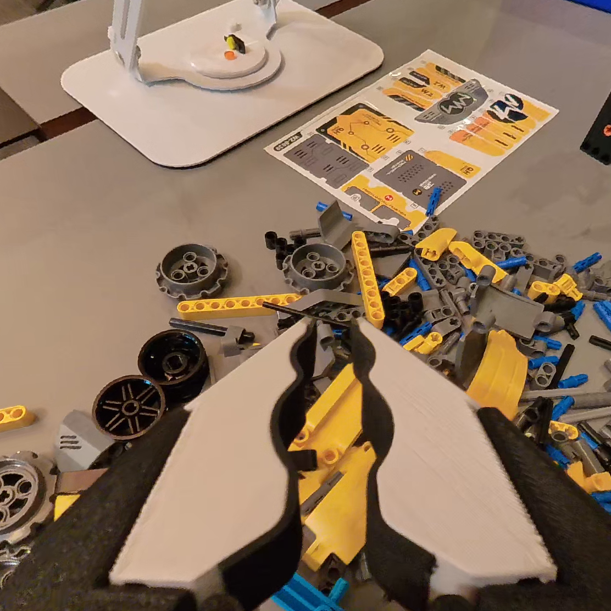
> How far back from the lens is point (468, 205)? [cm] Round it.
It's roughly 30 centimetres from the lens.
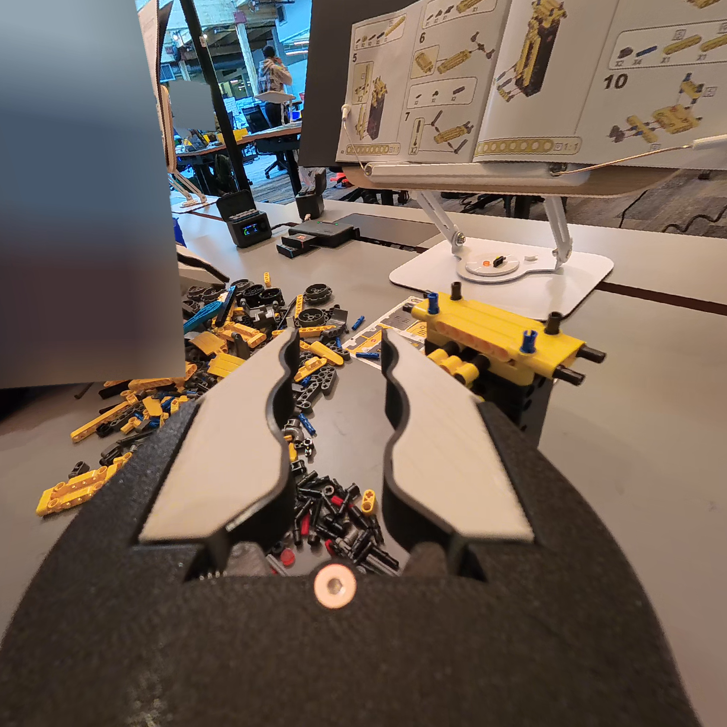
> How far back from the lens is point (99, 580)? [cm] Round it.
It's roughly 5 centimetres from the lens.
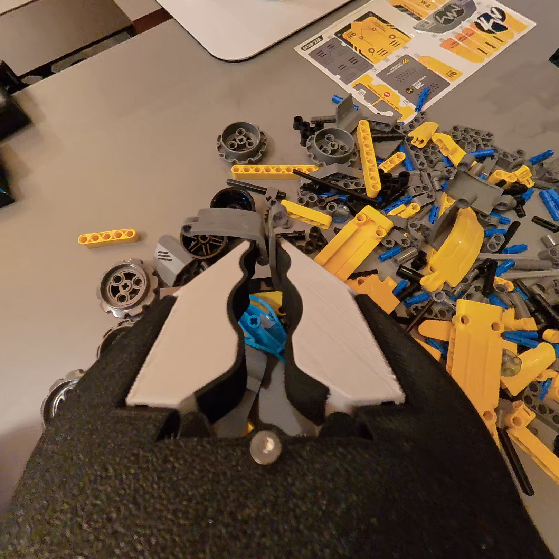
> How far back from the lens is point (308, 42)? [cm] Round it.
It's roughly 26 centimetres from the lens.
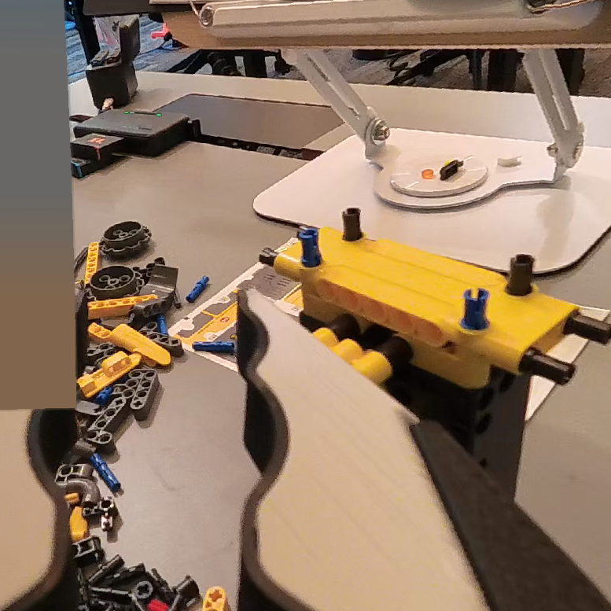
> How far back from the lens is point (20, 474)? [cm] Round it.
It's roughly 8 centimetres from the lens.
